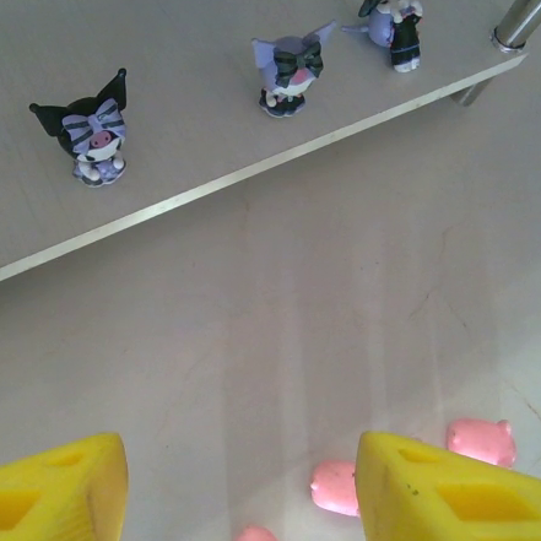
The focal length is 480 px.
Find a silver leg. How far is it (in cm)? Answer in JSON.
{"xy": [525, 23], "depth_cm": 36.7}
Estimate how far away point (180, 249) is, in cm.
35.9
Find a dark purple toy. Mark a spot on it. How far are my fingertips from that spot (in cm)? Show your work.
Where the fingertips would meet: pixel (241, 457), depth ≈ 9.4 cm
Dark purple toy: pixel (90, 128), depth ≈ 24.9 cm
Forward = object depth − fingertip depth = 24.9 − 9.4 = 15.5 cm
Right of the fingertips ≈ -7.6 cm
Down from the fingertips ≈ -11.2 cm
Total distance = √(forward² + right² + down²) = √(15.5² + (-7.6)² + (-11.2)²) = 20.6 cm
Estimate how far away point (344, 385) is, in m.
0.34
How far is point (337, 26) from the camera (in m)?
0.37
